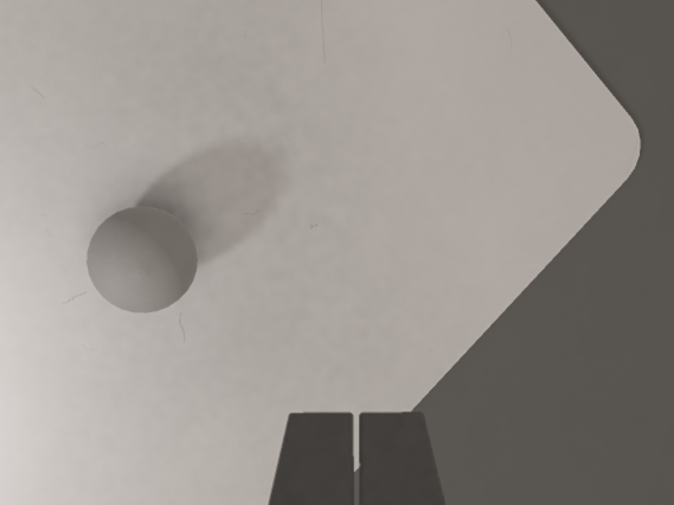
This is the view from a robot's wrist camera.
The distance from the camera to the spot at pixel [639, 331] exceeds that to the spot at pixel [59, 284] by 4 cm.
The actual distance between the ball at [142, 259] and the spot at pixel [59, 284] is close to 4 cm.
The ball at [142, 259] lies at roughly 18 cm from the camera.
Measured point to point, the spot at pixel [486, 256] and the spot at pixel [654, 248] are 6 cm apart.
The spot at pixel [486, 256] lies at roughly 22 cm from the camera.
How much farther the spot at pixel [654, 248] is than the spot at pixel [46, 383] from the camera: 3 cm.
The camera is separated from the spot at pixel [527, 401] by 24 cm.
